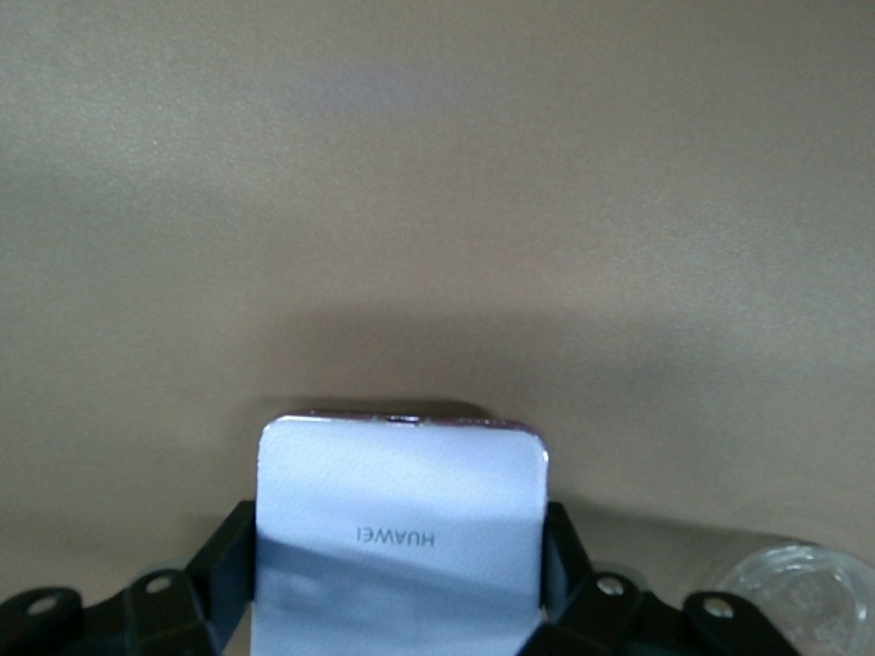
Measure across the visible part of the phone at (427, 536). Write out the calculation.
Actual span ≈ 7.2 cm
Edges: (257, 534), (542, 539)
Span in pixels = √((542 − 257)² + (539 − 534)²) = 285 px
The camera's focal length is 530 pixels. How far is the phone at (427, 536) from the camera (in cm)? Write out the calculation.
Depth = focal length × actual span / span in pixels = 530 × 7.2 / 285 = 13.4 cm
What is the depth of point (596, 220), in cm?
15.1
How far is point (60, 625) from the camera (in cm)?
9.8
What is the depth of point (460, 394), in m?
0.156
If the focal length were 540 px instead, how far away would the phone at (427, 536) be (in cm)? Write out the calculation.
Depth = focal length × actual span / span in pixels = 540 × 7.2 / 285 = 13.6 cm
